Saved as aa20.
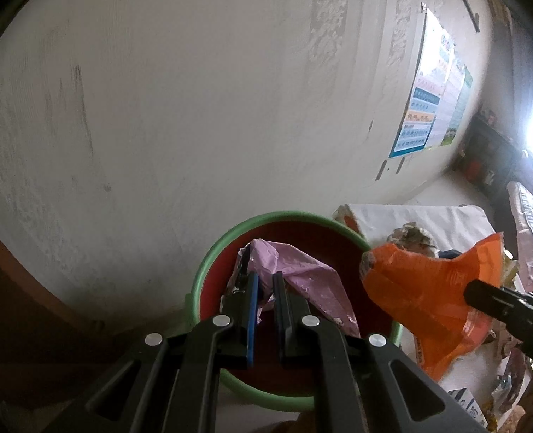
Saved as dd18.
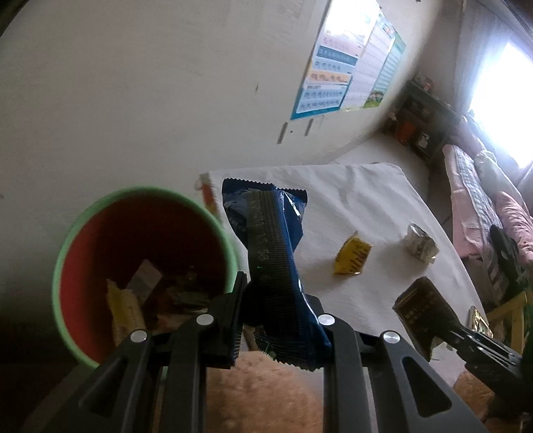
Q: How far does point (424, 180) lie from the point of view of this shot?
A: 1579 mm
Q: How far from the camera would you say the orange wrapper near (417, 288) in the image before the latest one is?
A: 110 mm
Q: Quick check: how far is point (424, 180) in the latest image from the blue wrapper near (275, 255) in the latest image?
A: 2100 mm
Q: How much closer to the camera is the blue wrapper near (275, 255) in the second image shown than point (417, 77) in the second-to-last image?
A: 357 mm
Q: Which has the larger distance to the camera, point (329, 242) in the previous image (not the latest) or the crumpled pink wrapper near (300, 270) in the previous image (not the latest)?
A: Point (329, 242) in the previous image (not the latest)
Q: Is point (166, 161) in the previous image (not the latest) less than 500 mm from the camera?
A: Yes
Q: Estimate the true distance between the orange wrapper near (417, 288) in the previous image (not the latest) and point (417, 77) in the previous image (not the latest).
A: 699 mm
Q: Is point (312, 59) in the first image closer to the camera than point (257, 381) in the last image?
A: No
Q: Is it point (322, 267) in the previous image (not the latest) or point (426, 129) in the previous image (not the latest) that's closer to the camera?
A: Point (322, 267) in the previous image (not the latest)
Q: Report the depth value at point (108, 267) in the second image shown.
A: 280 mm
